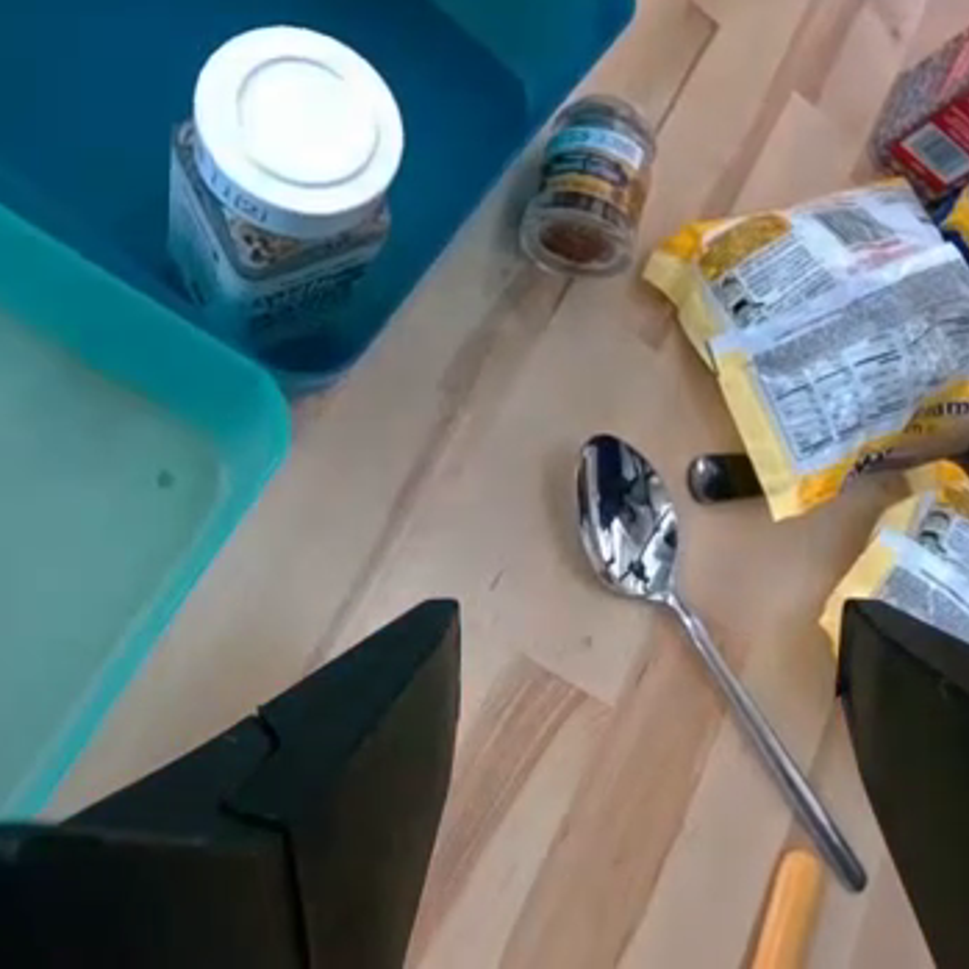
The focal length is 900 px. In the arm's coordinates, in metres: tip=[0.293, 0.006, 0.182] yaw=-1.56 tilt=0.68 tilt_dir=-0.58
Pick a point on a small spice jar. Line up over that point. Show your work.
Small spice jar: pixel (578, 223)
Going straight down, the gripper lands at: (357, 650)
Gap right in the image ~ 0.064 m
Gap up in the image ~ 0.145 m
Image right, in the arm's axes = (cos(yaw), sin(yaw)) = (cos(-1.56), sin(-1.56)) = (0.011, -1.000)
Image up, in the arm's axes = (-sin(yaw), cos(yaw)) = (1.000, 0.011)
Move = gap right * image right + gap up * image up = 0.064 * (0.011, -1.000) + 0.145 * (1.000, 0.011) = (0.146, -0.062) m
Target = tip + move = (0.293, 0.006) + (0.146, -0.062) = (0.439, -0.056) m
Distance to move = sqrt(0.146**2 + (-0.062)**2) = 0.159 m
Lined up to begin with (within 0.02 m)? 0.159 >= 0.02, so no
